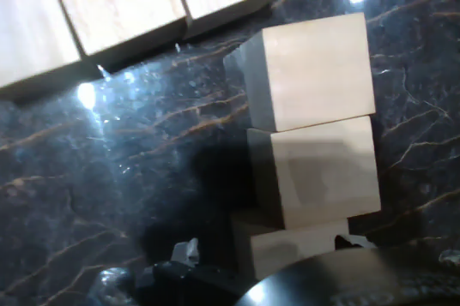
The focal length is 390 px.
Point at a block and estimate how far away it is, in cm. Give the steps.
Location: (313, 161)
Opposite edges: (255, 180), (375, 166)
Apparent size = √((375 - 255)² + (180 - 166)²) = 121 px
Physical size ≈ 7.6 cm
Depth = focal length × physical size / apparent size = 390 × 7.6 / 121 = 24.5 cm
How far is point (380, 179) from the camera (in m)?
0.295
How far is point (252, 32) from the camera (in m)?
0.272
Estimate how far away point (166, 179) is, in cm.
27.6
